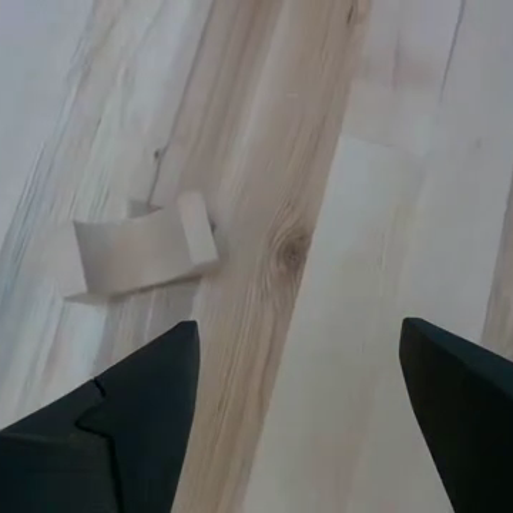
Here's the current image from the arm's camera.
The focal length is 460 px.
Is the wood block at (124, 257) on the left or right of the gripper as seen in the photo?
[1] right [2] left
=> 2
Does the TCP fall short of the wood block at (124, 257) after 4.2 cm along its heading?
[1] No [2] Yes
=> 2
